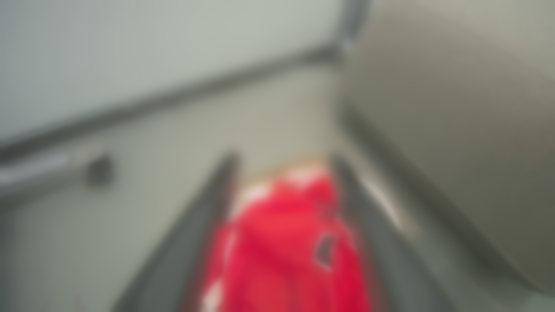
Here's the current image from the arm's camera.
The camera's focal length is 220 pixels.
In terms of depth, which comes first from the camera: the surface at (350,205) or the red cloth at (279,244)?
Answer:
The surface at (350,205).
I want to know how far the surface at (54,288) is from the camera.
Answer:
36.9 cm.
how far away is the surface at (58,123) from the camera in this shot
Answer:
47.1 cm.
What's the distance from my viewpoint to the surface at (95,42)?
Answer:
39.7 cm.
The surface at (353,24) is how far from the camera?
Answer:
69.1 cm.
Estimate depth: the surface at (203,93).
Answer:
65.3 cm.
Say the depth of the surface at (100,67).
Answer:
43.5 cm.
